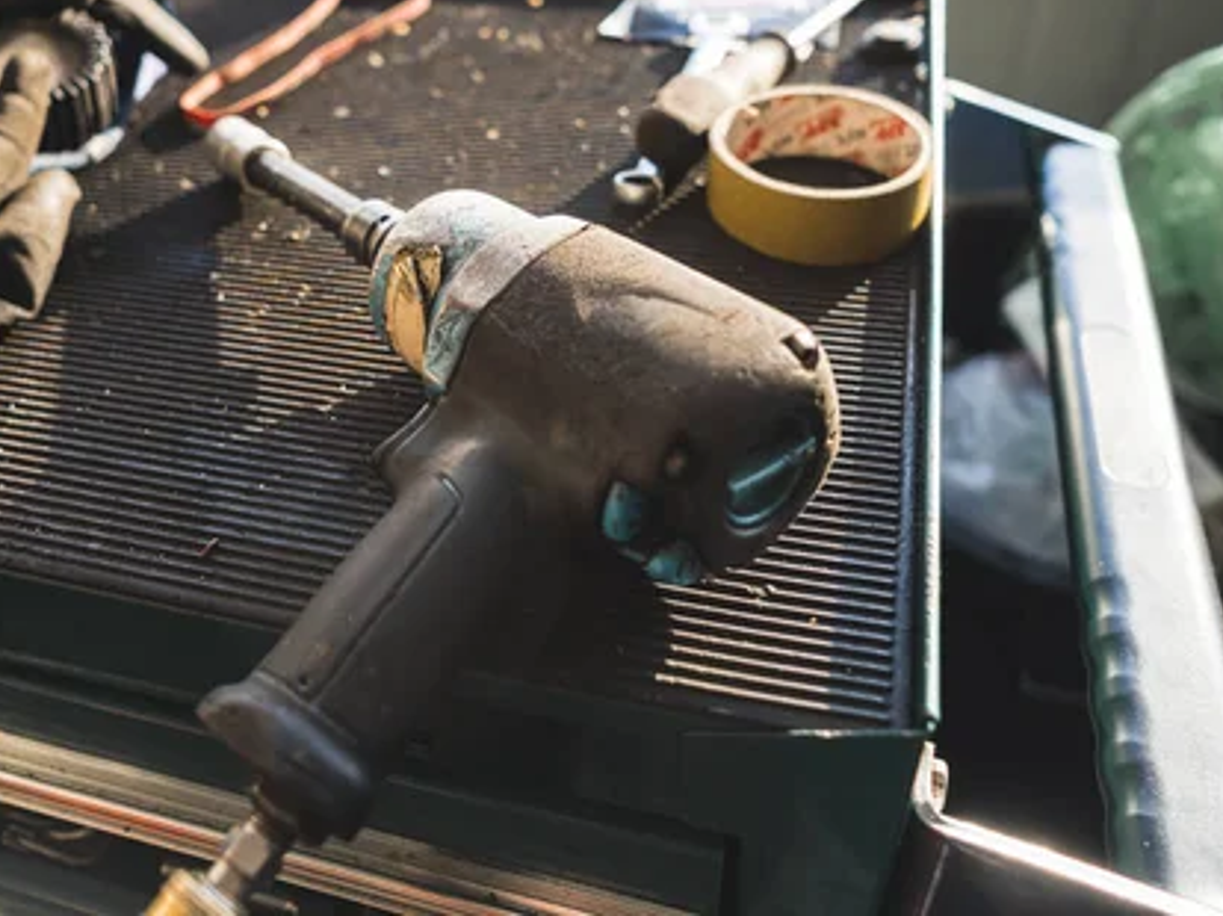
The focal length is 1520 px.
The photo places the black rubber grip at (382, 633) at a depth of 47 cm.
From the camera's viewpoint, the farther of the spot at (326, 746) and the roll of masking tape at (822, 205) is the roll of masking tape at (822, 205).
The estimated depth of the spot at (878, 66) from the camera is 81 cm.
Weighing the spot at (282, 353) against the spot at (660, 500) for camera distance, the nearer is the spot at (660, 500).
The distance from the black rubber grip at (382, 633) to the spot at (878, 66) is 48 cm.
